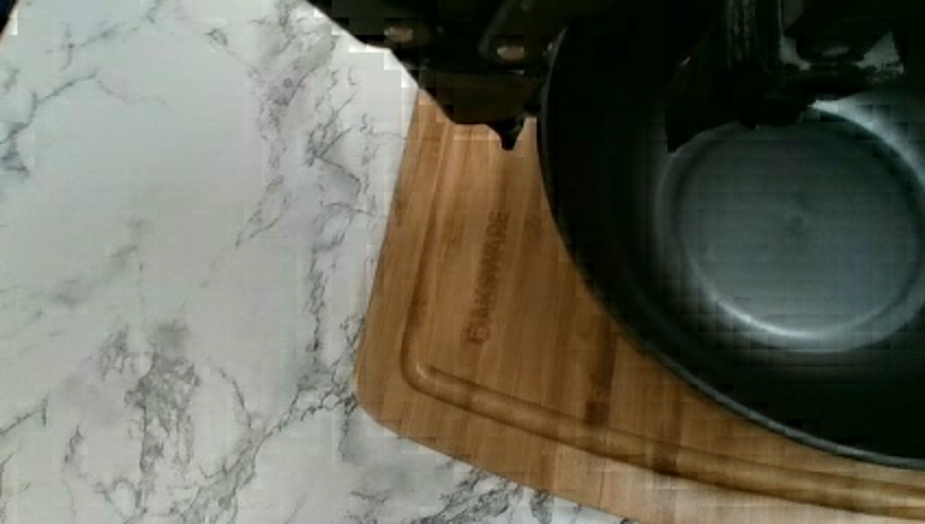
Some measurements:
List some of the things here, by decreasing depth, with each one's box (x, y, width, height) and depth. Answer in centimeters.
- wooden cutting board: [358, 98, 567, 426]; 22.5 cm
- black frying pan: [541, 2, 384, 465]; 22.3 cm

